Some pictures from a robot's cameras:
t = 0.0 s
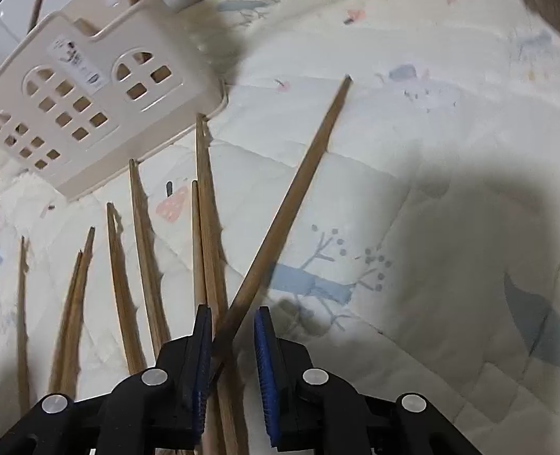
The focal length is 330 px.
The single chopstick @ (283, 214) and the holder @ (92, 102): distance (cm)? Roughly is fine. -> 17cm
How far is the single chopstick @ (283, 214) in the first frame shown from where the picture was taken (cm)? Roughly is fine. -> 16cm
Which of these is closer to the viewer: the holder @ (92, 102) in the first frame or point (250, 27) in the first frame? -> the holder @ (92, 102) in the first frame
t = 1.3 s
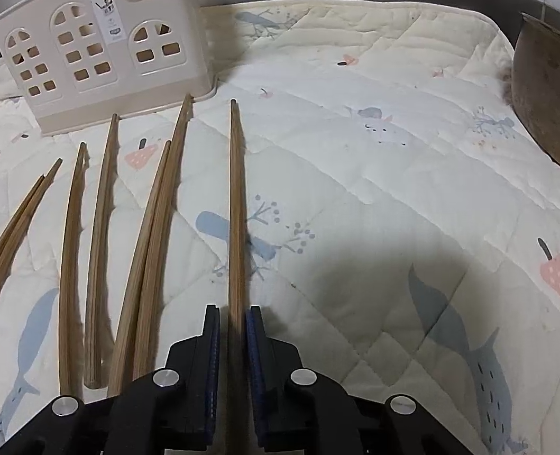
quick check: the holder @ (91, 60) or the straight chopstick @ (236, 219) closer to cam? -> the straight chopstick
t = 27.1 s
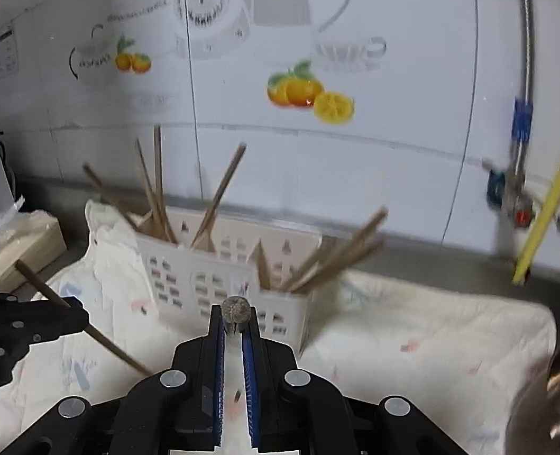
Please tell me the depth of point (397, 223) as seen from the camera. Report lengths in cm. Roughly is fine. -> 39cm
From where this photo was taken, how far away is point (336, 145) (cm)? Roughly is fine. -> 36cm
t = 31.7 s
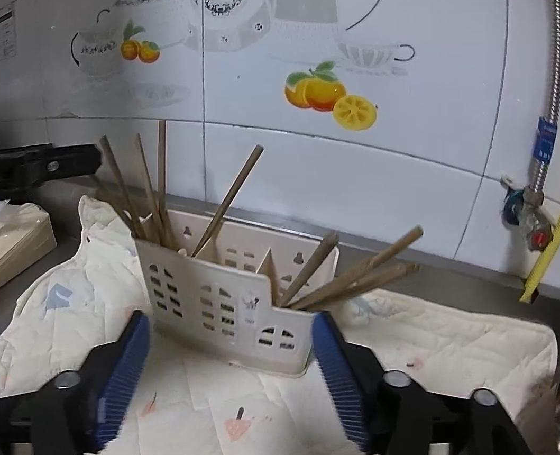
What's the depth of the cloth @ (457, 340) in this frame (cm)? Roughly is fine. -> 36cm
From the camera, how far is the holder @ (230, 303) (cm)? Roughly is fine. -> 29cm
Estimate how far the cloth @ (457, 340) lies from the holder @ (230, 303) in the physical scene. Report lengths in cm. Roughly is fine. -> 29cm
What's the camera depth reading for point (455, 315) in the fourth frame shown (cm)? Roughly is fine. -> 36cm
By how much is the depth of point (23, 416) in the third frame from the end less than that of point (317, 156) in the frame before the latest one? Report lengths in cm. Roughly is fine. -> 28cm
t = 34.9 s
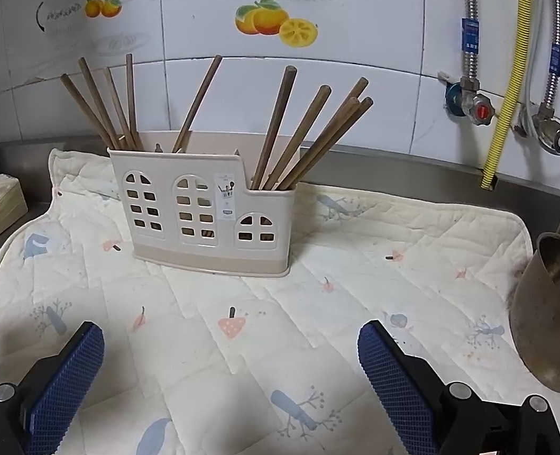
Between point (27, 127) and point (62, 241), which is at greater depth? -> point (27, 127)
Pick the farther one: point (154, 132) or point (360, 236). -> point (360, 236)
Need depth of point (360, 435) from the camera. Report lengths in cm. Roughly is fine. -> 21cm
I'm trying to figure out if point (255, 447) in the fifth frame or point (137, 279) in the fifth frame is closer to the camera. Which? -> point (255, 447) in the fifth frame
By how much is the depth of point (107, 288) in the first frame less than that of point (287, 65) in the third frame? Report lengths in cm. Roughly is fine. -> 14cm
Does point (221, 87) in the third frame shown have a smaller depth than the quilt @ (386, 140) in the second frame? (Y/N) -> N
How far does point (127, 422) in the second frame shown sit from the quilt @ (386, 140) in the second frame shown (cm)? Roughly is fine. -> 21cm
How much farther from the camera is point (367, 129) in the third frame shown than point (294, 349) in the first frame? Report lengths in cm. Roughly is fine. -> 24cm
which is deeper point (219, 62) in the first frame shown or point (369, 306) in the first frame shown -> point (219, 62) in the first frame shown
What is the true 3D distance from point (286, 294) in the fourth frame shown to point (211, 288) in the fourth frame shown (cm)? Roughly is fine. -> 7cm
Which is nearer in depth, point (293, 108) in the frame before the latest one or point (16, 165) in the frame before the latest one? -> point (16, 165) in the frame before the latest one
